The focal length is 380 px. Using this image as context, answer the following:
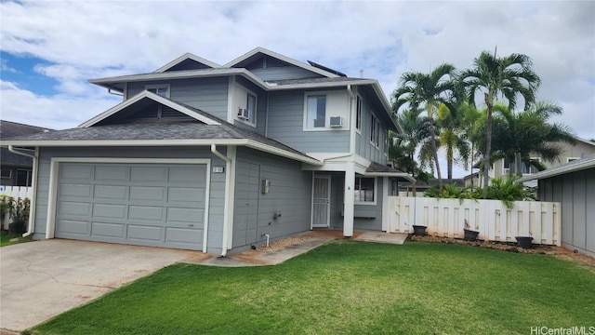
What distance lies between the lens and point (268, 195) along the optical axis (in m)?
10.2

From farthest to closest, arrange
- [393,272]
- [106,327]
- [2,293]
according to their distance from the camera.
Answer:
[393,272] → [2,293] → [106,327]

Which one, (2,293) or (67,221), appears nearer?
(2,293)

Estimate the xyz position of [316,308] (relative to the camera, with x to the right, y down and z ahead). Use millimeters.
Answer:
(245, 1813, 4832)

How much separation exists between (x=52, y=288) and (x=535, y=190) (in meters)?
17.2

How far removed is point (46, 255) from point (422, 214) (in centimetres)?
1099

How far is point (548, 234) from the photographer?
11.6 meters

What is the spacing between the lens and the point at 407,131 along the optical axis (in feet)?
88.3

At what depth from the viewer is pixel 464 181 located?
154 ft

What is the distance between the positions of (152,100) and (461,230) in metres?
10.5

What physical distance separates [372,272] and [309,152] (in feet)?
19.8

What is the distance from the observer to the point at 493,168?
2867cm

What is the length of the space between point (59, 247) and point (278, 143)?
6.30 metres

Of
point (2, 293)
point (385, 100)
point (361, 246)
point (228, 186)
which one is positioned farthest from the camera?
point (385, 100)

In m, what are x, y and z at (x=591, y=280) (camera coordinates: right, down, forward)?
(5.32, 2.04, 6.79)

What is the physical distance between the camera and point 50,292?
5570 mm

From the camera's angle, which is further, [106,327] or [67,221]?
[67,221]

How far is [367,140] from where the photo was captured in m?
14.6

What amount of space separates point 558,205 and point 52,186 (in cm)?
1446

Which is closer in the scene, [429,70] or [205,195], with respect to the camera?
[205,195]

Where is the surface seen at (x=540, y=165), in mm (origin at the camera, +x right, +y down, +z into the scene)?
(14084, -135, 21750)

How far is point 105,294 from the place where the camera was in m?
5.42

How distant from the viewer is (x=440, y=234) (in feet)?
42.0
